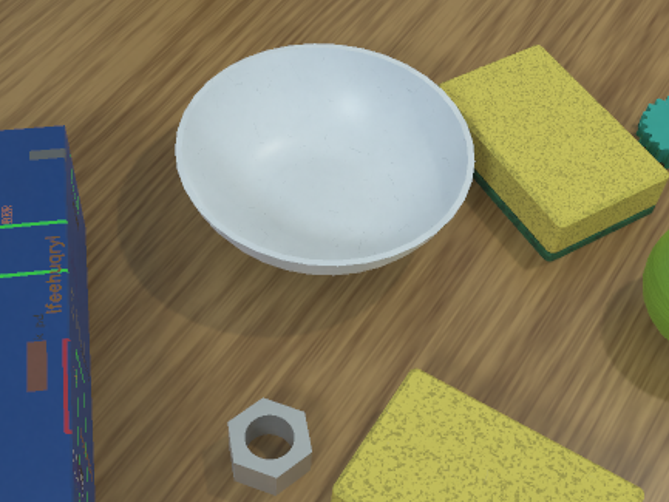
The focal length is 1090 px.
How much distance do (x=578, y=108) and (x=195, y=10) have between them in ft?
0.73

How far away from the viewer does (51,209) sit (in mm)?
436

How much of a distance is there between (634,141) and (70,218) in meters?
0.27

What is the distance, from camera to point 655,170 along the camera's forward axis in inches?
20.72

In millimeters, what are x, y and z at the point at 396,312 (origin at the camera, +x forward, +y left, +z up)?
(503, -28, -29)

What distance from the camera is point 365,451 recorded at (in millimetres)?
429

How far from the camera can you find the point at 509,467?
429 millimetres

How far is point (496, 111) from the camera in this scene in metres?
0.54

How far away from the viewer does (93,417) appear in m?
0.46

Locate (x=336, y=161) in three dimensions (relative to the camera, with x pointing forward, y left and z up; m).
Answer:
(0.552, -0.001, 0.045)

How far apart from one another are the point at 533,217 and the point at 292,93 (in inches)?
5.36

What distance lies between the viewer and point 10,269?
417 mm

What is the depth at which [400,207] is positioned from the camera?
0.53 metres

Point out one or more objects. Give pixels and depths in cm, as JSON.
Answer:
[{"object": "bowl", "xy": [325, 158], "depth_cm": 55.3}, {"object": "sponge", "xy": [553, 153], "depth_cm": 52.9}, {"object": "nut", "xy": [274, 423], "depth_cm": 45.3}]
